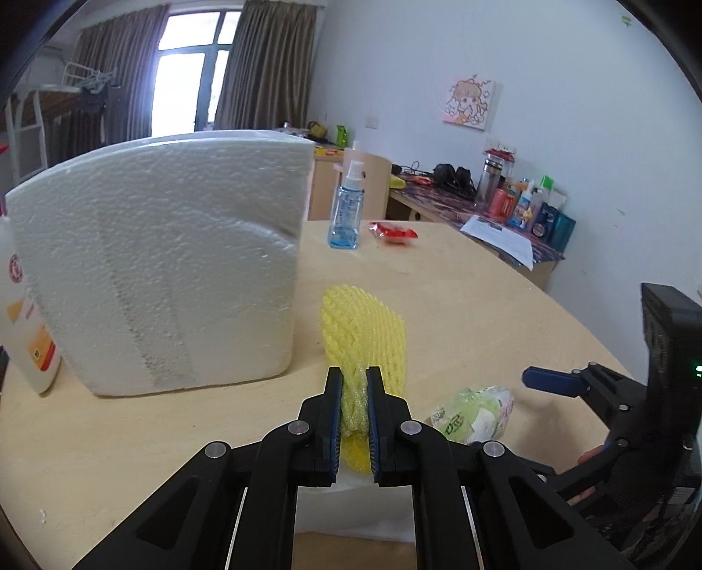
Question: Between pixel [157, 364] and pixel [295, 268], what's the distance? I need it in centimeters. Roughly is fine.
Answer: About 11 centimetres.

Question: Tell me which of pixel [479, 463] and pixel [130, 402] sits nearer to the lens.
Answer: Pixel [479, 463].

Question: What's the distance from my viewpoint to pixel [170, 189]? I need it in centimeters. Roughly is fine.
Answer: About 9 centimetres.

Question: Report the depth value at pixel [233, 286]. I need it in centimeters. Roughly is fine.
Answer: About 13 centimetres.

